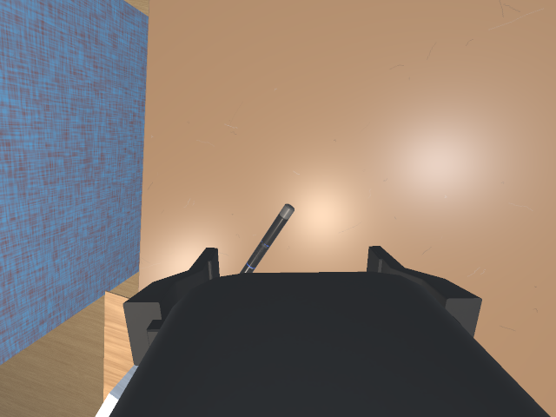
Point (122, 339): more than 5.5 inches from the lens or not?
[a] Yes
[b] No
[a]
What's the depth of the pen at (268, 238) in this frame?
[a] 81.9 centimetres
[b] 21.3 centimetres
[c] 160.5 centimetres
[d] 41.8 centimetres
[b]
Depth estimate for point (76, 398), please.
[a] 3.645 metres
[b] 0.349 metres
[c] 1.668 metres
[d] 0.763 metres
[c]
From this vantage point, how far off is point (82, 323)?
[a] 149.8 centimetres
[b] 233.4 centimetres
[a]
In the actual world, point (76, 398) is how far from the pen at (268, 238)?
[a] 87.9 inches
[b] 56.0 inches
[a]
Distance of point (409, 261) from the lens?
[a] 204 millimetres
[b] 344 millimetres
[a]
